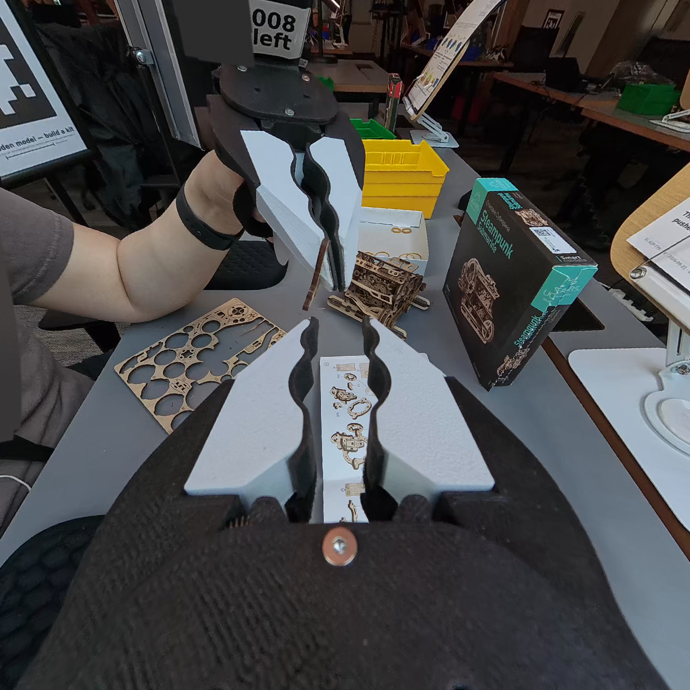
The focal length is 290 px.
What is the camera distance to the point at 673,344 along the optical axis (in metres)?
0.327

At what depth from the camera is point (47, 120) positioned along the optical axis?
639mm

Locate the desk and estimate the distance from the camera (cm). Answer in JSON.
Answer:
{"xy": [533, 403], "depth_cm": 34.2}

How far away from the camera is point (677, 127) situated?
4.470 ft

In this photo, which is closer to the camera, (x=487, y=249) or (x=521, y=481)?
(x=521, y=481)

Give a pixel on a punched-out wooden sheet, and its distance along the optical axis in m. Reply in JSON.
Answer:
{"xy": [194, 362], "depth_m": 0.364}

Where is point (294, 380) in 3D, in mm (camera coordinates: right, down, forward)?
(-17, 12, 96)

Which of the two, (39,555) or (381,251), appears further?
(381,251)

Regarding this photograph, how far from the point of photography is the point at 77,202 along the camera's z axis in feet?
7.094

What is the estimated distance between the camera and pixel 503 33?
373.0 centimetres

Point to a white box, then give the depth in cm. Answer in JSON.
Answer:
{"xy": [392, 231], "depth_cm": 60.7}

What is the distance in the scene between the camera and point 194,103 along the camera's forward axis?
2.106 ft

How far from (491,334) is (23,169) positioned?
0.987 metres

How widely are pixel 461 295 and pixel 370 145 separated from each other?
20.19 inches

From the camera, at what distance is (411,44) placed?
14.422 feet

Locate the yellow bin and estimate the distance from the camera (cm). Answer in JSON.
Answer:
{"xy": [403, 179], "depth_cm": 57.1}

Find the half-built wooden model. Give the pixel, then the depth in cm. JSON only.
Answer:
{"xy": [381, 287], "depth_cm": 38.5}

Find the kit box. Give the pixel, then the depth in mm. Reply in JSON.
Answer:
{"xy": [511, 284], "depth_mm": 284}

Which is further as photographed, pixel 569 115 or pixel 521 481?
pixel 569 115

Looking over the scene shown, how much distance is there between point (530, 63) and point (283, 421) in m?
5.526

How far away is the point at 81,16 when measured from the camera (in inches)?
138.89

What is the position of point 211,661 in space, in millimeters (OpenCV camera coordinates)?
(-18, 42, 39)

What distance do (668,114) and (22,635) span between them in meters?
2.526
